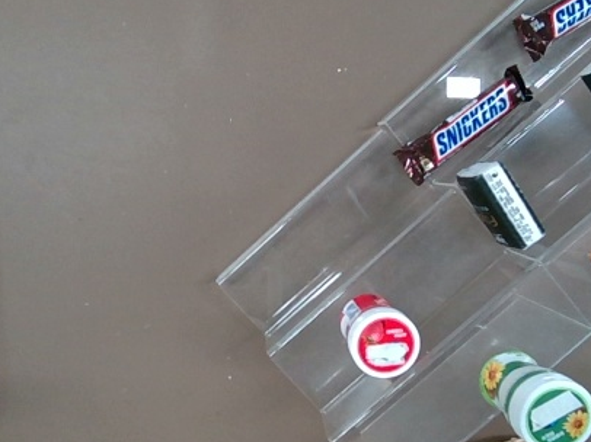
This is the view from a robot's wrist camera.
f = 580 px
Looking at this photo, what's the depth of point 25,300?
590mm

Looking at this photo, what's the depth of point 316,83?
584mm

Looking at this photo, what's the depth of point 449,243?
597mm

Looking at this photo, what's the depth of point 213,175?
587mm

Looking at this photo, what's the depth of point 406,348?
408mm

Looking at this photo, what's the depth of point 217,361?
598mm

